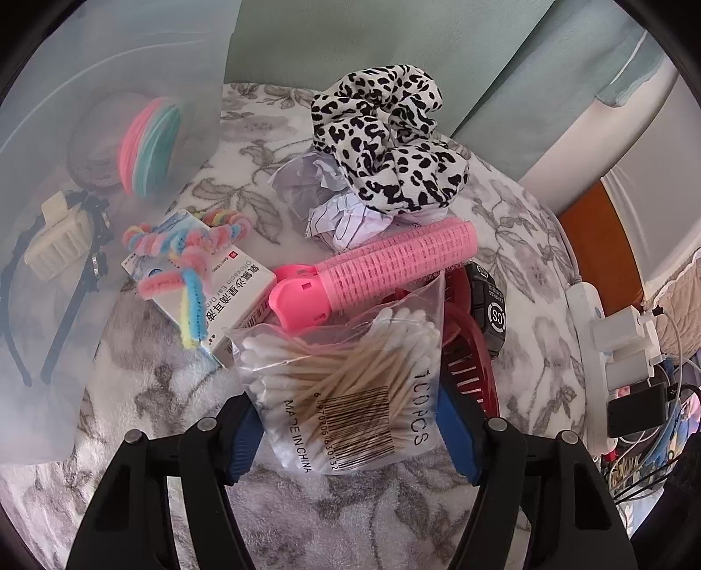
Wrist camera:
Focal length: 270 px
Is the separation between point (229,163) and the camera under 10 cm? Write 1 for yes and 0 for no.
0
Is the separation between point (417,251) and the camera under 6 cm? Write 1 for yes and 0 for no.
0
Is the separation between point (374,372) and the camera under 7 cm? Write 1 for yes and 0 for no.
0
